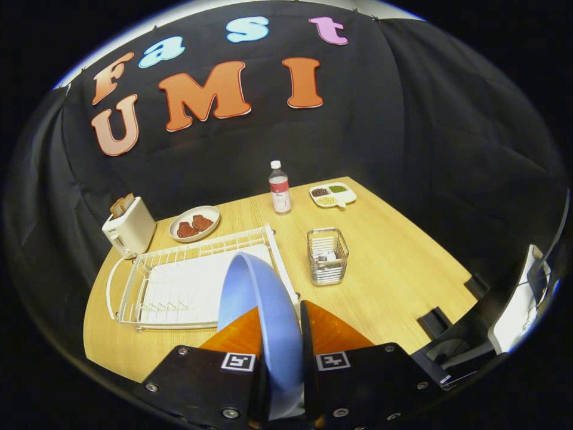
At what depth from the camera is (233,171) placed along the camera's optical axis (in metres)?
0.79

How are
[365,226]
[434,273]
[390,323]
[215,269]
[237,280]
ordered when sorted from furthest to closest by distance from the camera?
[365,226], [215,269], [434,273], [390,323], [237,280]

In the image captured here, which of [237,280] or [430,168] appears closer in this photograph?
[237,280]

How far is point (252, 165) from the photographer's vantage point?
0.79m

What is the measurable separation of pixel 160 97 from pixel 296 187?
75.1 cm

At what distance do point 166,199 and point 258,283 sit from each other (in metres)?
0.87

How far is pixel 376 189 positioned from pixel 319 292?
2.624 feet

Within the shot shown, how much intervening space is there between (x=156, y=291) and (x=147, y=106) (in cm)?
78.4

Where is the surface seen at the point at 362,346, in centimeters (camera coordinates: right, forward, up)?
(3.8, 7.0, -7.3)

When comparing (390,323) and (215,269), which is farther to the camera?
(215,269)

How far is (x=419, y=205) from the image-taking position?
85.9 centimetres

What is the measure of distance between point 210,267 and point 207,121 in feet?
2.02

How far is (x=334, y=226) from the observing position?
55.1 cm

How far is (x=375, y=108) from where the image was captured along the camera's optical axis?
0.70 meters

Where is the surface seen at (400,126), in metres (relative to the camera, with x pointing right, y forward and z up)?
(0.549, 0.731, 0.494)

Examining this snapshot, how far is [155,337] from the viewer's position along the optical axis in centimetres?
26.0

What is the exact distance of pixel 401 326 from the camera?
9.74 inches

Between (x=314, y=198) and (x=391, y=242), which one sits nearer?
(x=391, y=242)

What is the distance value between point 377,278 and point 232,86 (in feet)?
2.79

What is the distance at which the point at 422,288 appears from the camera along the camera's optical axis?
306 mm

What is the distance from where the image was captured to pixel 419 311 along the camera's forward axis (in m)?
0.26

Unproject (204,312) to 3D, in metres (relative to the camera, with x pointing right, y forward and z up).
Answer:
(-0.171, 0.332, -0.231)

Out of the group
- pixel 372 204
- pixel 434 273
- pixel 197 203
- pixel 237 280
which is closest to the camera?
pixel 237 280
